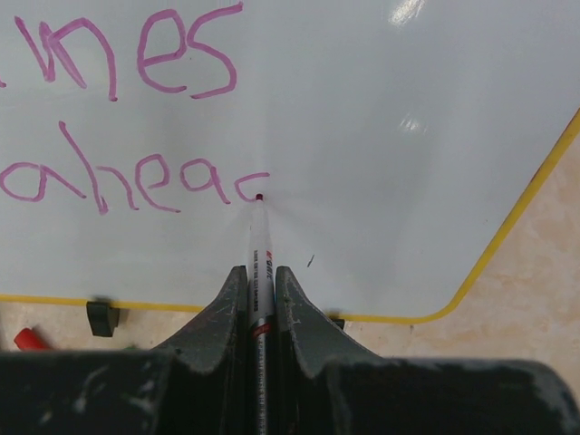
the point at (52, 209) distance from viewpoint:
0.195 m
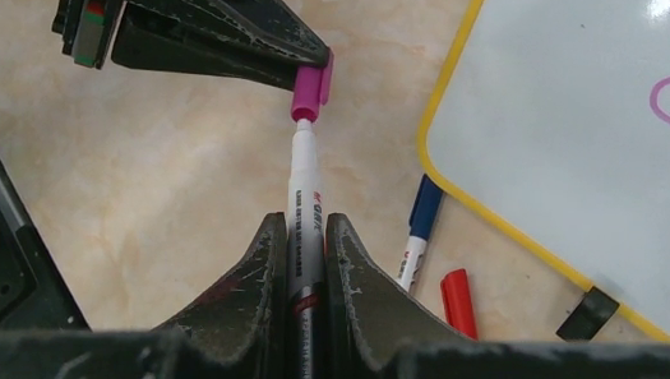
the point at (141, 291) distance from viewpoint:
0.339 m
